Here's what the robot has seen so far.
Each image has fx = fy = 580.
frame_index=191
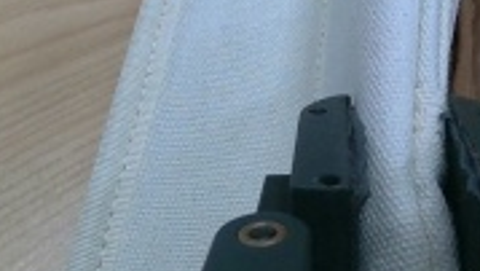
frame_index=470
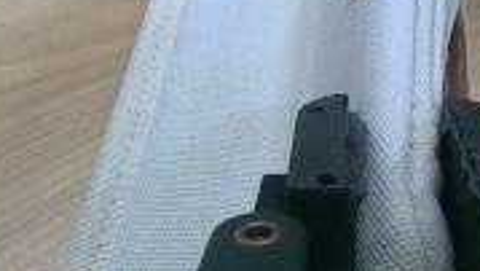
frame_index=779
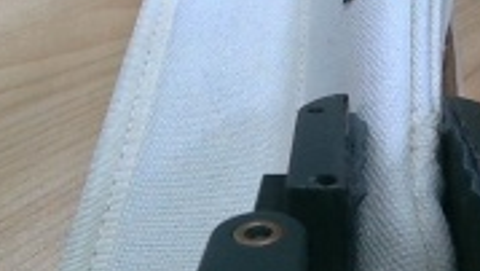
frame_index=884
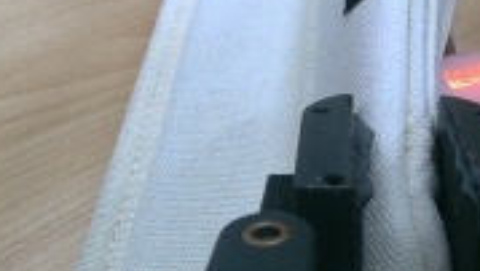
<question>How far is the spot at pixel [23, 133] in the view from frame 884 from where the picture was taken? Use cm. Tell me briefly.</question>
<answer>Depth: 20.2 centimetres.</answer>
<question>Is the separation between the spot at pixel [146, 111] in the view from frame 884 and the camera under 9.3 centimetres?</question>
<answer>No.</answer>
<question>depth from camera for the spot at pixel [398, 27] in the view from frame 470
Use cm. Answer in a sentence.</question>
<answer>Its depth is about 12.5 centimetres.</answer>
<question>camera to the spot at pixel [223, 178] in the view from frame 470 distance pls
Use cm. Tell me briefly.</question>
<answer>About 18.0 centimetres from the camera.</answer>
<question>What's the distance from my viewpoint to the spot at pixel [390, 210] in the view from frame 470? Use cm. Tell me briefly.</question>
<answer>Roughly 9.5 centimetres from the viewpoint.</answer>
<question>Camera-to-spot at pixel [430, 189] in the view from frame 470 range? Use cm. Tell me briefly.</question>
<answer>Approximately 9.7 centimetres.</answer>
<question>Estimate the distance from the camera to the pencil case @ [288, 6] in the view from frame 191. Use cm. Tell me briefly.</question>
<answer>About 20.2 centimetres.</answer>
